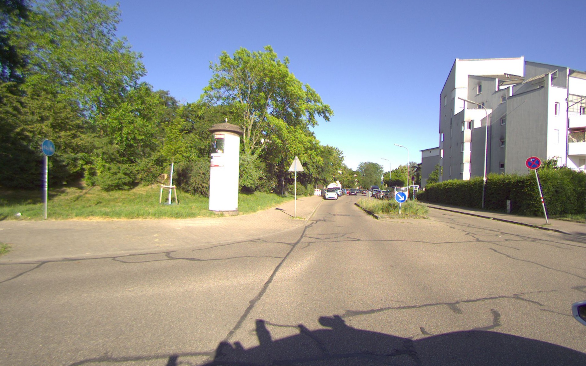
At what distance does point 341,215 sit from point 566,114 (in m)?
31.9

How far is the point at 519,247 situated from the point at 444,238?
5.82 feet

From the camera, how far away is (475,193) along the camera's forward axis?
25.7 meters

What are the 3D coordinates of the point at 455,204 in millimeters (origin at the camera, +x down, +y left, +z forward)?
(1658, -14272, 26818)

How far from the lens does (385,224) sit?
11.9 metres

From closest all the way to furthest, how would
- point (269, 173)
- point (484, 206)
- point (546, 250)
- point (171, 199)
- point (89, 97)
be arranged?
1. point (546, 250)
2. point (171, 199)
3. point (89, 97)
4. point (484, 206)
5. point (269, 173)

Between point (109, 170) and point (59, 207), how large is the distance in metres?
6.53

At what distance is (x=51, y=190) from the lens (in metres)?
16.3

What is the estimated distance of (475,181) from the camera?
25.9m

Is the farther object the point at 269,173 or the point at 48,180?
the point at 269,173

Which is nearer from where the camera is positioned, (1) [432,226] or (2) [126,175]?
(1) [432,226]

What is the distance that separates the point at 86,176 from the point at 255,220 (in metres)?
12.5

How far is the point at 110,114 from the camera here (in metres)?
18.8

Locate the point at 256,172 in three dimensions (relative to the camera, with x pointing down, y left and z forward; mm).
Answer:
(-1108, 3601, 27788)

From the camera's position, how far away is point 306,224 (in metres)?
11.9

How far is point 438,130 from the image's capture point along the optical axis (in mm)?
50069

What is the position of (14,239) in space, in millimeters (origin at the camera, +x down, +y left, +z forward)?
(1260, 6750, 7233)

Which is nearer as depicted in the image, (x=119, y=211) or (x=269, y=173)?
(x=119, y=211)

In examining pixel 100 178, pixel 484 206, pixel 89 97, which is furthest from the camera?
pixel 484 206

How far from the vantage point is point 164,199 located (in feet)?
57.9

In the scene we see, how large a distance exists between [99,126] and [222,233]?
1566 cm

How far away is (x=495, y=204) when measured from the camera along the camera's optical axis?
22.9 m

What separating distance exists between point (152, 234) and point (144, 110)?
16005mm
